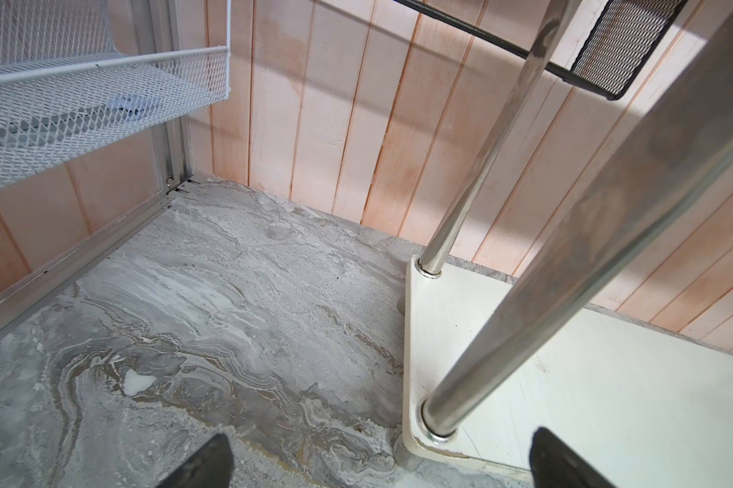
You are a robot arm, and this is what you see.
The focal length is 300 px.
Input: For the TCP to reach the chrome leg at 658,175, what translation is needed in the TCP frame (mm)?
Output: Go 87 mm right, 71 mm up and 35 mm forward.
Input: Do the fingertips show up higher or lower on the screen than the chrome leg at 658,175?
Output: The fingertips are lower in the picture.
